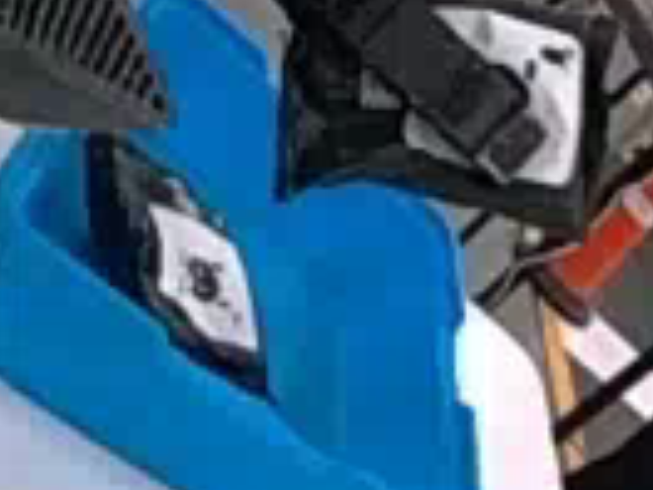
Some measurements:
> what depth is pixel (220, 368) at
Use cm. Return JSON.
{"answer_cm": 51}
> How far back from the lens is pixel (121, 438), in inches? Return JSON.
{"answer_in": 17}
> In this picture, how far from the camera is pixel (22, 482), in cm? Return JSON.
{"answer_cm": 41}
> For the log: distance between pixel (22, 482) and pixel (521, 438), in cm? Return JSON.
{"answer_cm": 44}
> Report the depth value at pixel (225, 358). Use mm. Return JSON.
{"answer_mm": 513}
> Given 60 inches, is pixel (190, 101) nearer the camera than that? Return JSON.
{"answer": true}
